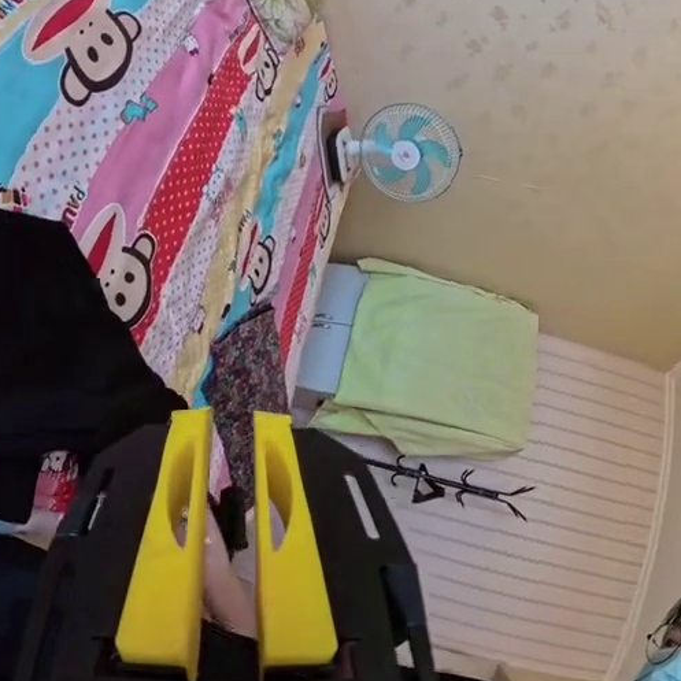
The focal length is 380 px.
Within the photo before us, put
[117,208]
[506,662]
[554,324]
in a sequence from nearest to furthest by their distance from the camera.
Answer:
[117,208], [506,662], [554,324]

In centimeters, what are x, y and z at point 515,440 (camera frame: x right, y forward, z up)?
(86.3, 175.3, -43.4)

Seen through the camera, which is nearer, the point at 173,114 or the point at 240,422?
the point at 173,114

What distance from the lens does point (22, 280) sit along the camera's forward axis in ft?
0.849

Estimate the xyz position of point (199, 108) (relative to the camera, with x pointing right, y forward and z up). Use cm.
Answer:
(-18.7, 51.4, 36.2)

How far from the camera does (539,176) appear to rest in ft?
4.267

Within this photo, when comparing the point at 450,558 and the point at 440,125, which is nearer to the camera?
the point at 440,125

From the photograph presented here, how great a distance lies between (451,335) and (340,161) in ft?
3.333

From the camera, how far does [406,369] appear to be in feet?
5.873

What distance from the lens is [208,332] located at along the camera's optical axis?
63.3 centimetres

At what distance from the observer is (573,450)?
1.828 meters

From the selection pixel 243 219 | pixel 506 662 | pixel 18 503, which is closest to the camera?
pixel 18 503

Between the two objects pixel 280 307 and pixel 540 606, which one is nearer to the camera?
pixel 280 307

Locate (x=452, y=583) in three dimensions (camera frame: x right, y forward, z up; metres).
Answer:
(0.612, 1.615, -1.122)

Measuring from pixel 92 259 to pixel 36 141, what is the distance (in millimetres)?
144

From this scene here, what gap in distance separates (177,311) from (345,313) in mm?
1410

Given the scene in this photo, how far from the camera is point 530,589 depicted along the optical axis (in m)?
1.568

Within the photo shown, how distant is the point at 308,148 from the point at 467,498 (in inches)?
64.23

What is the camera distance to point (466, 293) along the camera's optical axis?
6.410ft

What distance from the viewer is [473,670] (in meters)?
1.431

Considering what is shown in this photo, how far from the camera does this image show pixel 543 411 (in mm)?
1910

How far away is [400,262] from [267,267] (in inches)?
50.36

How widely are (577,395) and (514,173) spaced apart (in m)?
1.242
